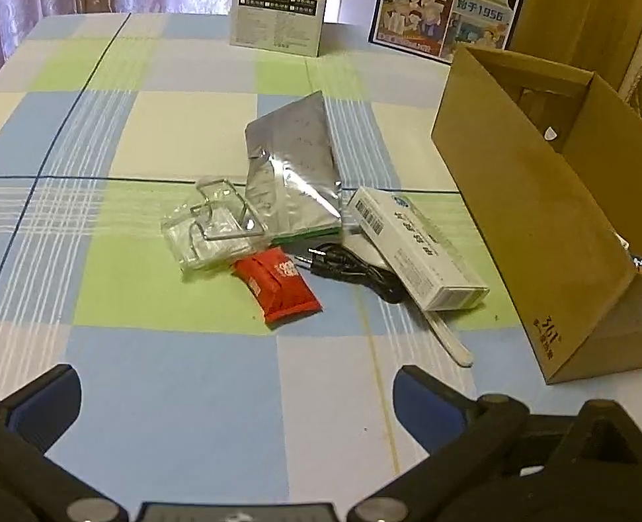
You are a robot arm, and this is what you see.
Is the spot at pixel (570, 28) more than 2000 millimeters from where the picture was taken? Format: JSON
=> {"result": false}
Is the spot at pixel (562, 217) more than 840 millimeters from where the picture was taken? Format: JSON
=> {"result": false}
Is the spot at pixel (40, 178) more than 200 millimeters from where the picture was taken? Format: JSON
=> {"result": true}
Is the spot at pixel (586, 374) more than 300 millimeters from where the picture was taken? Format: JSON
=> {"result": true}
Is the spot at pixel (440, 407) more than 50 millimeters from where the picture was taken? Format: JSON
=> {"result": true}
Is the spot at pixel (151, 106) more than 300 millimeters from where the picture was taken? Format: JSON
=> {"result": true}
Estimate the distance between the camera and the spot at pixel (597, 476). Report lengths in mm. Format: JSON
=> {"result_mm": 66}
